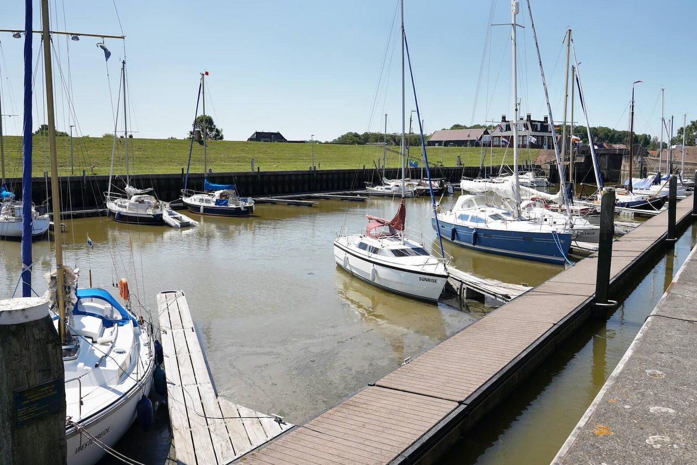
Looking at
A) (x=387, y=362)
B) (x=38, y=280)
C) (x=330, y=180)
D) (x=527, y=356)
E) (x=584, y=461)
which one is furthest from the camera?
(x=330, y=180)

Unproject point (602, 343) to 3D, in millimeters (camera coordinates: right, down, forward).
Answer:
(6271, 2739, 13352)

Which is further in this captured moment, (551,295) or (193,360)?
(551,295)

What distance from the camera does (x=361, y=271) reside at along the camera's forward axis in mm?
19938

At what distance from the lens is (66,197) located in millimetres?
40164

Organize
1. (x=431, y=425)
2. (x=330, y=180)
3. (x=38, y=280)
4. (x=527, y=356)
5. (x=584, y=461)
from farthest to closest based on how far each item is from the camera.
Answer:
(x=330, y=180), (x=38, y=280), (x=527, y=356), (x=431, y=425), (x=584, y=461)

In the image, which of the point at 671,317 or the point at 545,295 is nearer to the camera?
the point at 671,317

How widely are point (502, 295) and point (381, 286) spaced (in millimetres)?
4289

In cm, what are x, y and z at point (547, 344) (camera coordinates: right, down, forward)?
(429, 240, 1167)

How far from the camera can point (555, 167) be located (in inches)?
2768

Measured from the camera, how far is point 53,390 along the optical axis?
5.72m

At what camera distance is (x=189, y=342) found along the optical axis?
1225 centimetres

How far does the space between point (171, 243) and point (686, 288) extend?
24.5 m

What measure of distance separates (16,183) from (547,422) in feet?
133

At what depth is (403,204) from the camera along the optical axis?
67.8ft

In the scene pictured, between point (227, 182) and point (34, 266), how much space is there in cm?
2791

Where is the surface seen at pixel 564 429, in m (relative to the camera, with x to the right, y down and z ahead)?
(3.70, 3.37, 9.28)

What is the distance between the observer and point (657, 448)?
6493 mm

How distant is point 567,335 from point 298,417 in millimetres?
6883

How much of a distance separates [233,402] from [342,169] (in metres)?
54.2

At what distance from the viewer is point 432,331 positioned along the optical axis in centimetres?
1528

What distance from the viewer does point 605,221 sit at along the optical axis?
15686mm
